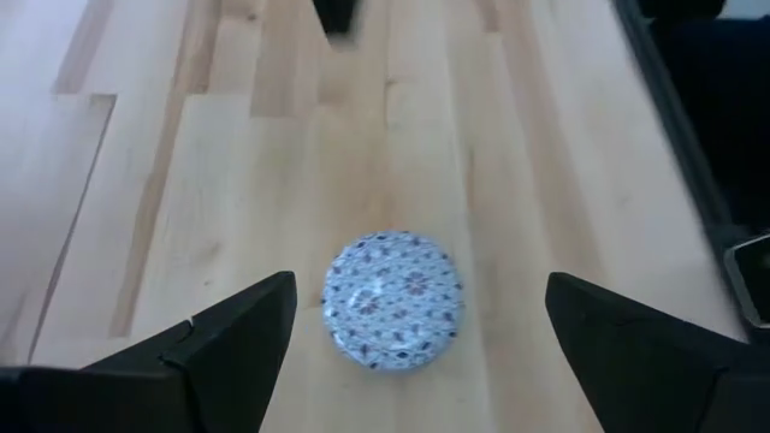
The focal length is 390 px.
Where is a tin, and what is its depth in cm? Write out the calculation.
Location: (391, 298)
Endpoints: (393, 231), (393, 371)
Span in the image = 371 − 231 = 140 px
Physical span ≈ 5.9 cm
Distance = focal length × physical span ÷ span in the image = 390 × 5.9 ÷ 140 = 16.4 cm
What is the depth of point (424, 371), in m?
0.191
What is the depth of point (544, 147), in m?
0.251
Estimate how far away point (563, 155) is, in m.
0.249
